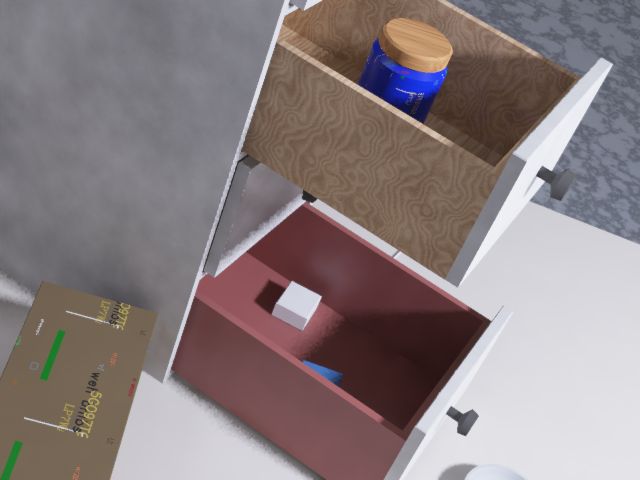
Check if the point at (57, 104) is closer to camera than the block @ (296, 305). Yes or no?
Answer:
yes
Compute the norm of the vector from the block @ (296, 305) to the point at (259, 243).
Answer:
Estimated: 95 mm.
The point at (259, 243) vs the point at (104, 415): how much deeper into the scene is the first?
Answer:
About 300 mm.
